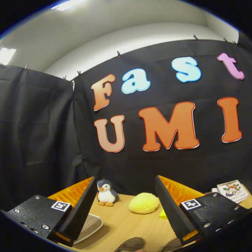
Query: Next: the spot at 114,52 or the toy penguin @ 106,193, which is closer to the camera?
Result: The toy penguin @ 106,193 is nearer.
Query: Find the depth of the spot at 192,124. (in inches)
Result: Estimated at 24.4 inches.
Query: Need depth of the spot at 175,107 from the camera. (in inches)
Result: Maybe 26.5 inches.
